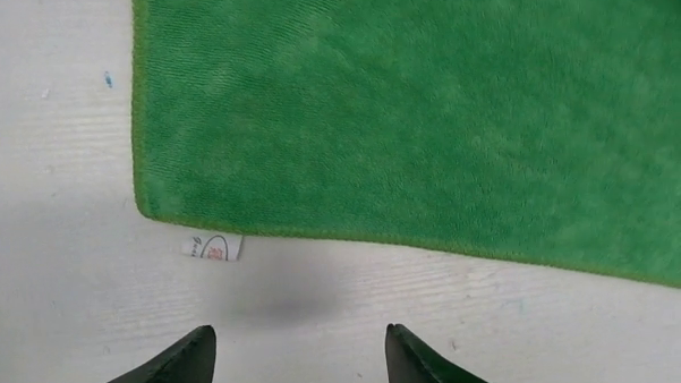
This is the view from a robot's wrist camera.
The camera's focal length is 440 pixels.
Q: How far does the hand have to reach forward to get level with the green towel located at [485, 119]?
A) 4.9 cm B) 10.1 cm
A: B) 10.1 cm
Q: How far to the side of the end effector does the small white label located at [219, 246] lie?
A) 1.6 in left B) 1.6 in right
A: A) 1.6 in left
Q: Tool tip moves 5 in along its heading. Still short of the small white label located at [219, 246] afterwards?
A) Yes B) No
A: B) No
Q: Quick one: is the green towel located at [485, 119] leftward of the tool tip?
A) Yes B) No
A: B) No
